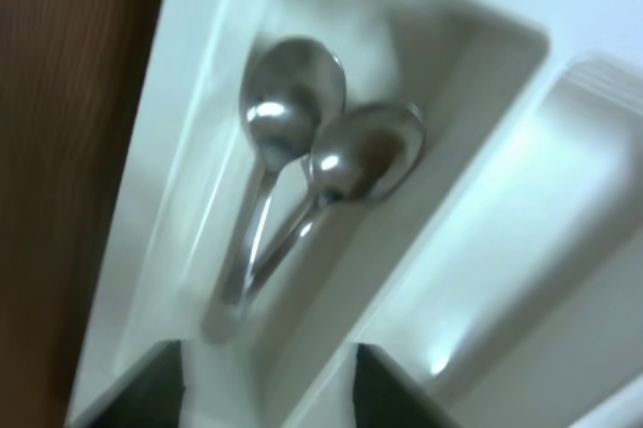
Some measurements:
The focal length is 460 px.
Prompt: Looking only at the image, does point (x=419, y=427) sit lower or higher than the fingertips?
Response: Lower.

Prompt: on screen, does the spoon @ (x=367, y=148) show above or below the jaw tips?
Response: Above.

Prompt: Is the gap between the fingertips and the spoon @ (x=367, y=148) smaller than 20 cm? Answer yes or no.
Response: Yes.

